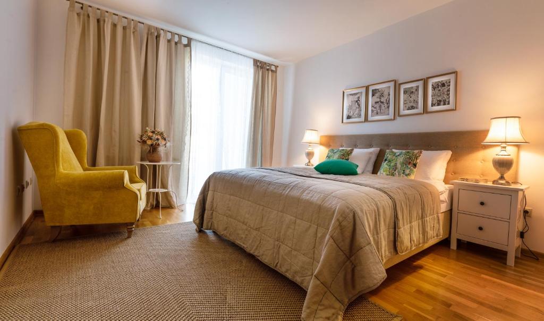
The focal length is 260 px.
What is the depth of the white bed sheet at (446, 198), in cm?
242.4
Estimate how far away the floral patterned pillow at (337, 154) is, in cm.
349.6
